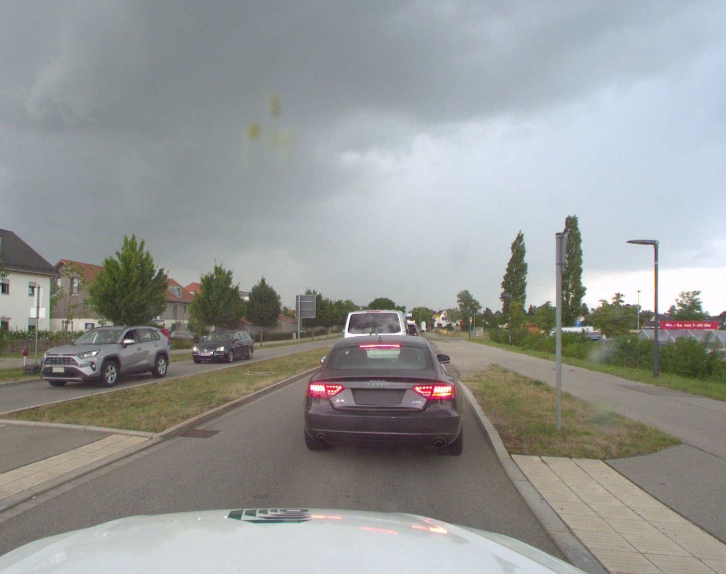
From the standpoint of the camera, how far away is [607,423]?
7.83 meters

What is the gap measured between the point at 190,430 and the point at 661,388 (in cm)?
1211

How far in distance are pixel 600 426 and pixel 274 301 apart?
4372cm

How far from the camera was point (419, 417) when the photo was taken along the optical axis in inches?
201

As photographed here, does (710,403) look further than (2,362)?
No

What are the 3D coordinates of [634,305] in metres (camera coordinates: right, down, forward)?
(15.90, 1.26, 34.26)

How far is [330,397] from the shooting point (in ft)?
17.5

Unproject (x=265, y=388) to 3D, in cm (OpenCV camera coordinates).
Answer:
(-235, 234, 1112)

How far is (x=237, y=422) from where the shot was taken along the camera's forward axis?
7.60 m

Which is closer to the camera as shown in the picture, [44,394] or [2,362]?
[44,394]

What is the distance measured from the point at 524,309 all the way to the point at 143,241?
47.9m

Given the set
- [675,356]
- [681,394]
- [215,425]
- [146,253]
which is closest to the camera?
[215,425]

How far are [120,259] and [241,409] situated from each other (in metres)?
20.6

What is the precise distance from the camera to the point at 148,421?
22.7 feet

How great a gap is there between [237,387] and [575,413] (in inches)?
267

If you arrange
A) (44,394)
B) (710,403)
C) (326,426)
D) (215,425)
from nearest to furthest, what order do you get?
(326,426) < (215,425) < (44,394) < (710,403)

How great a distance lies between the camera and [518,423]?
7540mm

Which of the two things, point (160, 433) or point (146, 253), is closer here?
point (160, 433)

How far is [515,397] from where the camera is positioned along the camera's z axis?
10.2 meters

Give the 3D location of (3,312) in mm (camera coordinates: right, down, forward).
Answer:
(-26858, 1718, 31977)

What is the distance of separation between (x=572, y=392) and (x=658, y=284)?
6284 millimetres

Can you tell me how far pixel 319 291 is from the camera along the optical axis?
73.7 meters

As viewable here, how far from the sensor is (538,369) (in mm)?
18816
